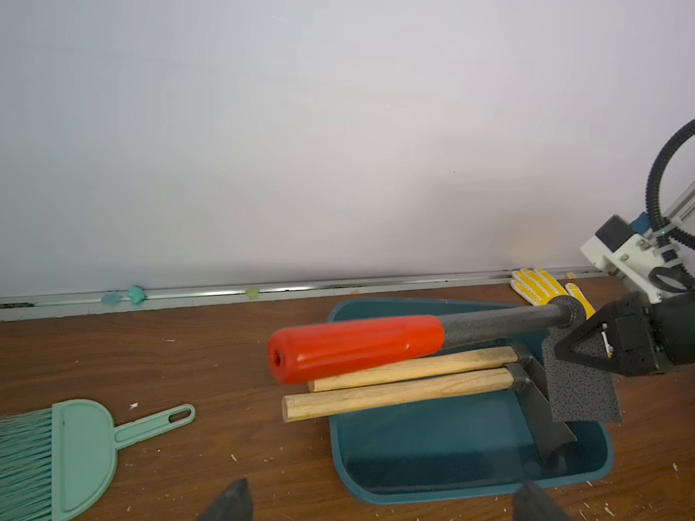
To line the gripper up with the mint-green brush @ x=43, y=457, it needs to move 13.3 inches to the left.
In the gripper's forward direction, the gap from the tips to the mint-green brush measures 7.0 inches.
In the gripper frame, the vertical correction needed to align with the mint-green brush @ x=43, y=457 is 8.0 inches down.
